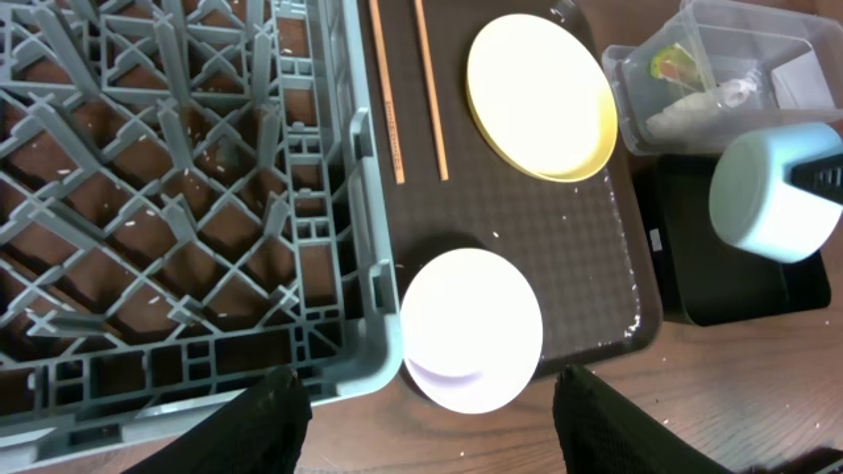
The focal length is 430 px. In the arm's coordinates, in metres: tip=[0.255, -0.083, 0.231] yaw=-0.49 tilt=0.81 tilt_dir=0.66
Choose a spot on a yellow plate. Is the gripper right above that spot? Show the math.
Yellow plate: at (536, 84)
Where the gripper would land: (292, 363)
Offset right in the image ≈ 0.220 m
Offset up in the image ≈ 0.280 m
Image right, in the arm's axes = (cos(yaw), sin(yaw)) = (cos(-0.49), sin(-0.49)) = (0.882, -0.471)
Image up, in the arm's axes = (-sin(yaw), cos(yaw)) = (0.471, 0.882)
Move = offset right * image right + offset up * image up = 0.220 * (0.882, -0.471) + 0.280 * (0.471, 0.882) = (0.326, 0.143) m
New position = tip + move = (0.255, -0.083) + (0.326, 0.143) = (0.581, 0.060) m
Distance to move = sqrt(0.326^2 + 0.143^2) = 0.356 m
Lined up (within 0.02 m)? 0.356 >= 0.02, so no
